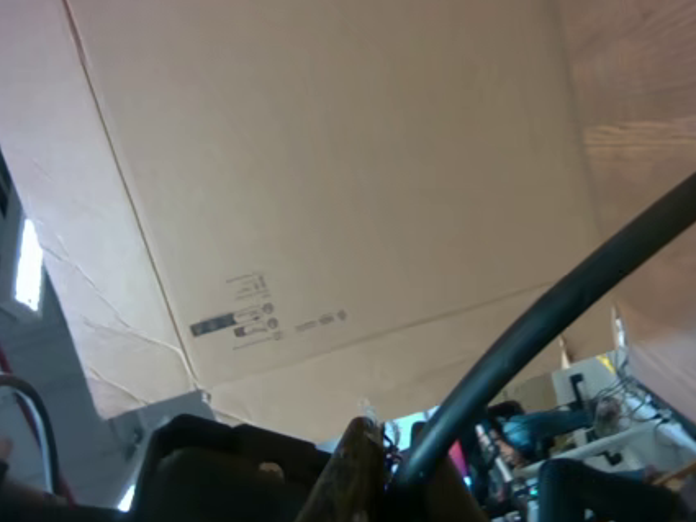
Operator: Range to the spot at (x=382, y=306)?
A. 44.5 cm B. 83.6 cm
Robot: B
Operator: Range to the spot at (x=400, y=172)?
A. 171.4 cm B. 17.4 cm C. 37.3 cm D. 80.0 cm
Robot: D
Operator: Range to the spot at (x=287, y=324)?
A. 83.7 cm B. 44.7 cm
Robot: A
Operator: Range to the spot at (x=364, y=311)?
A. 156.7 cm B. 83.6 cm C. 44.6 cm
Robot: B
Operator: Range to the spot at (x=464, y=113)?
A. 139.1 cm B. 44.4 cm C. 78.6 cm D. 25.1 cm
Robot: C
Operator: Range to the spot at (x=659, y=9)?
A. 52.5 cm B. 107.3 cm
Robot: A
